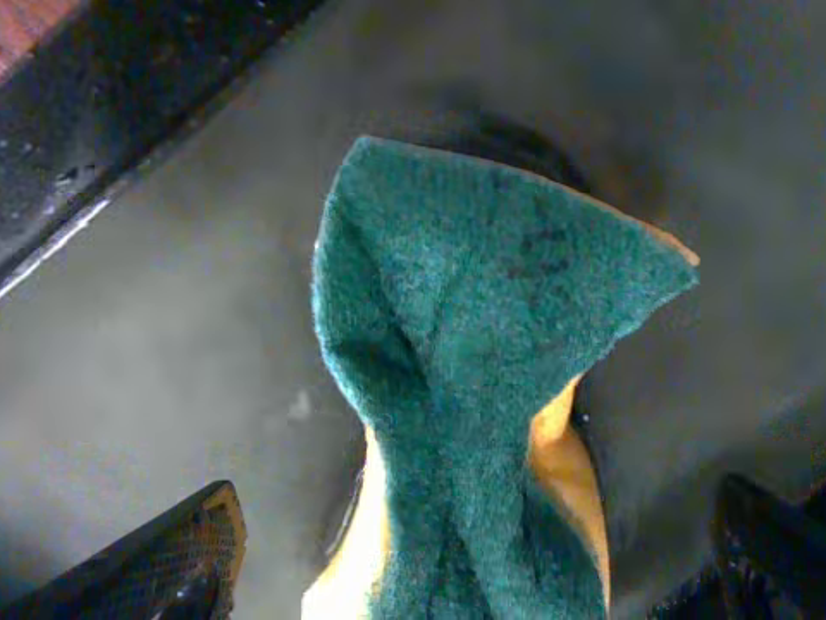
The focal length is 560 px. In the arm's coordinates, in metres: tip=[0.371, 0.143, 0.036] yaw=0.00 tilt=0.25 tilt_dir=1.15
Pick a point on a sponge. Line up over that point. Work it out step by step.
Sponge: at (465, 345)
Spot straight below the gripper: (468, 467)
Offset right in the picture ≈ -0.001 m
Offset up in the picture ≈ 0.025 m
Picture right, in the arm's axes = (cos(yaw), sin(yaw)) = (cos(0.00), sin(0.00)) = (1.000, 0.000)
Picture up, in the arm's axes = (-sin(yaw), cos(yaw)) = (0.000, 1.000)
Move = offset right × picture right + offset up × picture up = -0.001 × (1.000, 0.000) + 0.025 × (0.000, 1.000) = (-0.001, 0.025) m
Goal = tip + move = (0.371, 0.143) + (-0.001, 0.025) = (0.370, 0.168) m
Distance to move = √((-0.001)² + 0.025²) = 0.025 m
Lined up to begin with (within 0.02 m)? 0.025 ≥ 0.02, so no
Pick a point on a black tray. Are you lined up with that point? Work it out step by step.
Black tray: at (138, 360)
Spot straight below the gripper: (468, 467)
Offset right in the picture ≈ -0.073 m
Offset up in the picture ≈ 0.014 m
Picture right, in the arm's axes = (cos(yaw), sin(yaw)) = (cos(0.00), sin(0.00)) = (1.000, 0.000)
Picture up, in the arm's axes = (-sin(yaw), cos(yaw)) = (0.000, 1.000)
Move = offset right × picture right + offset up × picture up = -0.073 × (1.000, 0.000) + 0.014 × (0.000, 1.000) = (-0.073, 0.014) m
Goal = tip + move = (0.371, 0.143) + (-0.073, 0.014) = (0.298, 0.157) m
Distance to move = √((-0.073)² + 0.014²) = 0.074 m
Lined up (within 0.02 m)? 0.074 ≥ 0.02, so no
